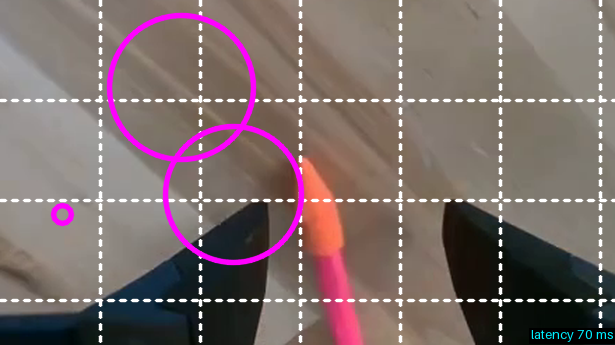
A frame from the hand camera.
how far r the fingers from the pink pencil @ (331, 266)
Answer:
19 mm.
